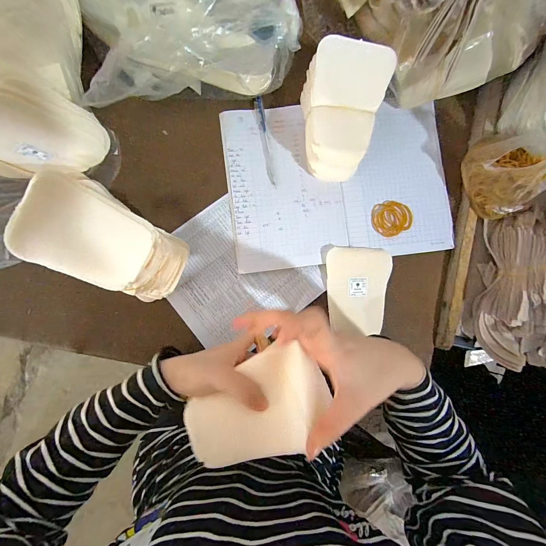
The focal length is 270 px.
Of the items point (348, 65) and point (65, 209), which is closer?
point (65, 209)

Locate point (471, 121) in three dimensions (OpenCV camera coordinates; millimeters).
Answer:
(330, -252, 442)

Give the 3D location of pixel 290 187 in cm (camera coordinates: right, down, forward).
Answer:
(2.6, -13.0, 40.5)

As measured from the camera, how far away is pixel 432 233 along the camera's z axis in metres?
0.424

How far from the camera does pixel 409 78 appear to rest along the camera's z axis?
1.219 feet

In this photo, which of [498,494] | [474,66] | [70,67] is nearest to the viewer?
[498,494]

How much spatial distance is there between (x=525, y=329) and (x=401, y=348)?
25.0 centimetres

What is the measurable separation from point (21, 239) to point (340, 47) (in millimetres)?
435

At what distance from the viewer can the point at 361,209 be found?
1.339 feet

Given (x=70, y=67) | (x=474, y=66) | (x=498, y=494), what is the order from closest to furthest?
(x=498, y=494)
(x=70, y=67)
(x=474, y=66)

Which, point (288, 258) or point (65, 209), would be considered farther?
point (288, 258)

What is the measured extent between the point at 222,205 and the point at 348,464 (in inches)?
24.35

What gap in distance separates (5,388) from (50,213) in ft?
3.506

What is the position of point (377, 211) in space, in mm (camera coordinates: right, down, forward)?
(161, -95, 412)

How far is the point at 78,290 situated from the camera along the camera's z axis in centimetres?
36.3

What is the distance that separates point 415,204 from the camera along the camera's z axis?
0.422 m

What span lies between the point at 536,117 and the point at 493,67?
95 mm

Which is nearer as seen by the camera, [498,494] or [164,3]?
[498,494]

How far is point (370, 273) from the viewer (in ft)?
1.333

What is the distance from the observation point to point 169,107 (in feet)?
1.261

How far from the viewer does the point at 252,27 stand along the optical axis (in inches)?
12.58

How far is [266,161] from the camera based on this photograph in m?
0.407

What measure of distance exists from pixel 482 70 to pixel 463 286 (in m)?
0.302
